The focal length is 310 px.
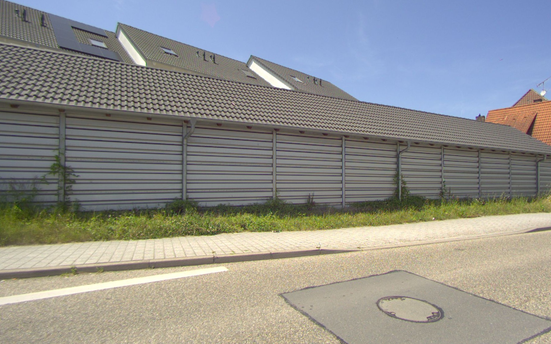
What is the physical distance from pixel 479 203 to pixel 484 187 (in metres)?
2.92

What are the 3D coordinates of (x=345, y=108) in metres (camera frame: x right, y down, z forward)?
(3.01, -2.64, 13.22)

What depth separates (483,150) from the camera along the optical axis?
1510 cm

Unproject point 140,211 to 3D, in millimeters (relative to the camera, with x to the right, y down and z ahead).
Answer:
(-3271, 922, 7581)

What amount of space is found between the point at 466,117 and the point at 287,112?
1396 cm

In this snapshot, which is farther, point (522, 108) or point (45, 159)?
point (522, 108)

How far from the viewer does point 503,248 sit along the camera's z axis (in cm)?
651

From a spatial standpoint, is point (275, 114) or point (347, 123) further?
point (347, 123)

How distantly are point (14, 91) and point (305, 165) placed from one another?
7.64m

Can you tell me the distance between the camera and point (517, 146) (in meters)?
16.1

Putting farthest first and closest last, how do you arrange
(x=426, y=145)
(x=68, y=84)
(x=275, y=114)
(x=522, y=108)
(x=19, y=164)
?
(x=522, y=108) → (x=426, y=145) → (x=275, y=114) → (x=68, y=84) → (x=19, y=164)

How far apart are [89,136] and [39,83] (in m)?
1.63

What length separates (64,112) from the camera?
736 centimetres

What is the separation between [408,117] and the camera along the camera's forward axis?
48.5 feet

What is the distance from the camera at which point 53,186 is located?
7.24 meters

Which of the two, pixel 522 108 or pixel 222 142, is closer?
pixel 222 142

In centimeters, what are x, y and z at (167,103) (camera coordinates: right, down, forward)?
(-290, -177, 843)

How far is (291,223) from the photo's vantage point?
8.54 m

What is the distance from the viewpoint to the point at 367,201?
1134cm

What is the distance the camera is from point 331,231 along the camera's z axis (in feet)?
26.1

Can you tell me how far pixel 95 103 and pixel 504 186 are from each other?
1856 cm

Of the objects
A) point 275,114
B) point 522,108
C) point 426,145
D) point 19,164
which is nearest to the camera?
point 19,164

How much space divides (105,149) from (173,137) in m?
1.63
